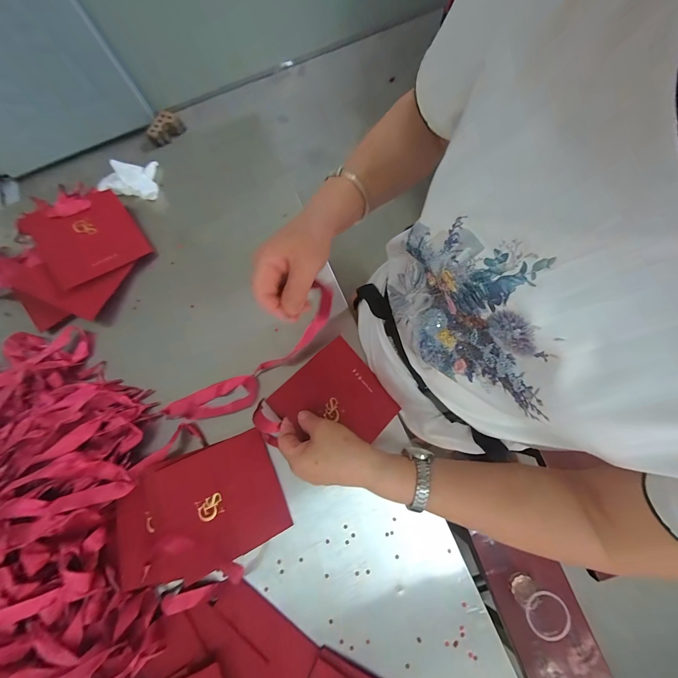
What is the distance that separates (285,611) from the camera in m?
0.380

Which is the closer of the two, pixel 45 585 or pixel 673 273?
pixel 673 273

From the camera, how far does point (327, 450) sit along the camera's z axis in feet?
0.969

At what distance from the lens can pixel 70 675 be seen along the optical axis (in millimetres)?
324

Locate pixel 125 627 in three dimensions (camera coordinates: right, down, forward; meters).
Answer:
(-0.257, 0.348, 0.355)

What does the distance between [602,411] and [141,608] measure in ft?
1.765

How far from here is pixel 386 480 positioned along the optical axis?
28.4 centimetres

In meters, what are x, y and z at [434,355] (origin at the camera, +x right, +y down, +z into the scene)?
(0.091, 0.016, 0.281)

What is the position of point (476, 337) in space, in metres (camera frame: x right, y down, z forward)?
(0.114, -0.002, 0.244)

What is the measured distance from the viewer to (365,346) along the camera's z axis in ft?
1.436

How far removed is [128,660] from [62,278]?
52.3 cm

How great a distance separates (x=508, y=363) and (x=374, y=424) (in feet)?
0.750

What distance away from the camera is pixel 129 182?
1.733 feet

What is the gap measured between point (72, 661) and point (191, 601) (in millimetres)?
120

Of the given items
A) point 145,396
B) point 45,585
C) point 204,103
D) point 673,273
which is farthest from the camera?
point 204,103

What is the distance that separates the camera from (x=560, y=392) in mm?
180

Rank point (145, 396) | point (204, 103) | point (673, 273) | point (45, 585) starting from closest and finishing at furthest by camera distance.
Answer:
point (673, 273) < point (45, 585) < point (145, 396) < point (204, 103)

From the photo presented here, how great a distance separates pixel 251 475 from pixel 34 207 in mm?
613

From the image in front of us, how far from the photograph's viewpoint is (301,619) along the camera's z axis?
37.9 cm

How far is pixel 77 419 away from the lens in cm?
38.6

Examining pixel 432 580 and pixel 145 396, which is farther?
pixel 145 396

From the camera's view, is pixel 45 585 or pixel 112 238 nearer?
pixel 45 585

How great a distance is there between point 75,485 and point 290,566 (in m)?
0.294
